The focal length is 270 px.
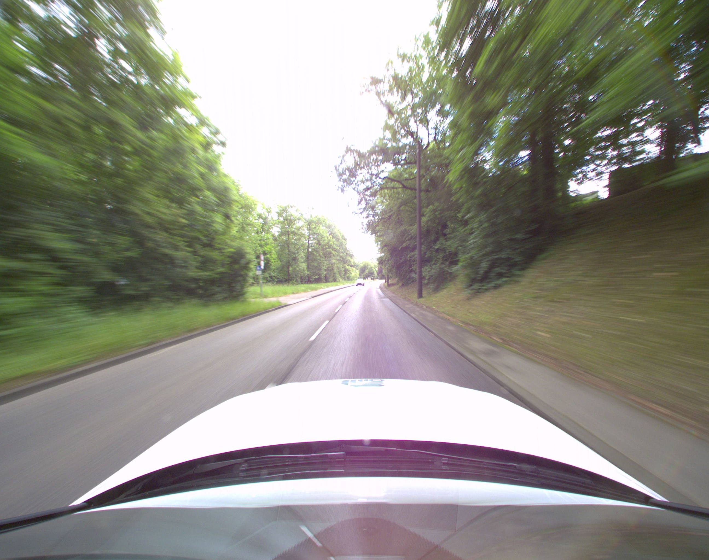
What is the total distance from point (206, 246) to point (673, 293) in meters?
15.7

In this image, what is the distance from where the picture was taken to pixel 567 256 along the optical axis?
812 cm

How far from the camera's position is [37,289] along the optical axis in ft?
19.0

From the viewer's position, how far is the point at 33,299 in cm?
563

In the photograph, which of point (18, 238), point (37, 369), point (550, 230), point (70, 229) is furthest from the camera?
point (550, 230)

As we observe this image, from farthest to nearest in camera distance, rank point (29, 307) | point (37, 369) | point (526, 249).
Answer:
point (526, 249), point (29, 307), point (37, 369)

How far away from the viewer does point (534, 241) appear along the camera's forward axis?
1142 cm

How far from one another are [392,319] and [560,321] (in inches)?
213

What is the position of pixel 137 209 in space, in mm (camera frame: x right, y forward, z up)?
(-6717, 8047, 2054)

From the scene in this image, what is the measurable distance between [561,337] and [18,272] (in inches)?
448

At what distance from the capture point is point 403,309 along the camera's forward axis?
12897mm

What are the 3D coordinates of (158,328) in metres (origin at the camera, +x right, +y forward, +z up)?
(-5.05, 6.65, -1.24)

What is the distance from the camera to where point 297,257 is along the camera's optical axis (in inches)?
1520

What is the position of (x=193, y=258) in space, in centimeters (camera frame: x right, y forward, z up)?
(-723, 1155, 86)

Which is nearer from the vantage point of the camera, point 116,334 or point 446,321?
point 116,334

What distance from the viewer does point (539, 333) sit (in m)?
5.50

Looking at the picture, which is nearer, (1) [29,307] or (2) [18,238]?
(1) [29,307]

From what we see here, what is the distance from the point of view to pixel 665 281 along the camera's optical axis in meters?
4.61

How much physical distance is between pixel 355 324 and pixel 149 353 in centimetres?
555

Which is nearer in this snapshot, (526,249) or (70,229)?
(70,229)

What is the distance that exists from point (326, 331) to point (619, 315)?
6.51 meters

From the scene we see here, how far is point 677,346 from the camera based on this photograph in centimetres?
339

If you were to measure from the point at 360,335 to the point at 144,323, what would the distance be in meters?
5.43
